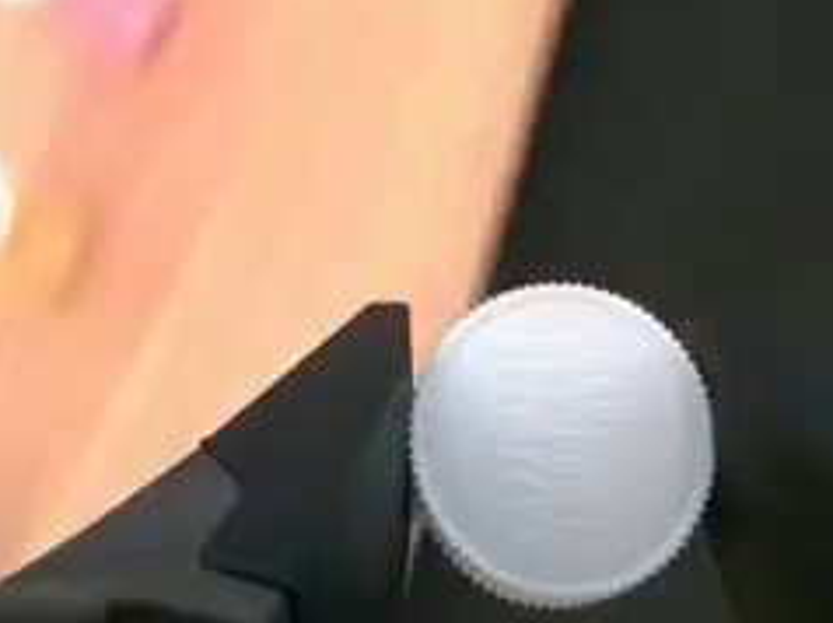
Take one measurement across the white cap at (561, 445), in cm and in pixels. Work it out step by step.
Actual span: about 2.7 cm
Opposite edges: (561, 285), (561, 607)
Span in the image = 607 - 285 = 322 px
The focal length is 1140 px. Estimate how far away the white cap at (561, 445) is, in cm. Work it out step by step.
Distance from the camera = focal length * actual span / span in the image = 1140 * 2.7 / 322 = 9.6 cm
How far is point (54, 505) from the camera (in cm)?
24.4
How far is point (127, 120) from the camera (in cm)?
26.2
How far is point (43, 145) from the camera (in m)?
0.261
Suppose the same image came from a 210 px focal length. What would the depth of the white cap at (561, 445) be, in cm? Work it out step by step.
Distance from the camera = focal length * actual span / span in the image = 210 * 2.7 / 322 = 1.8 cm
